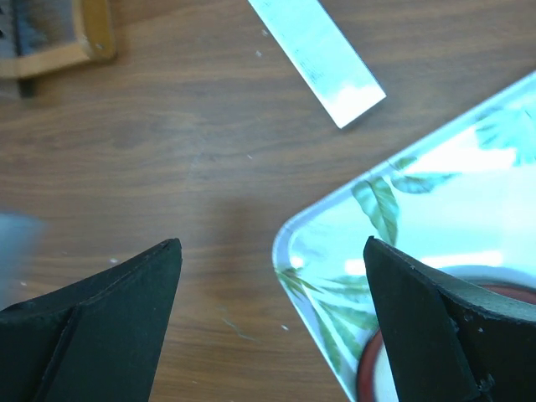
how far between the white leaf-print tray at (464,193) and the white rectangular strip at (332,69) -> 5.8 inches
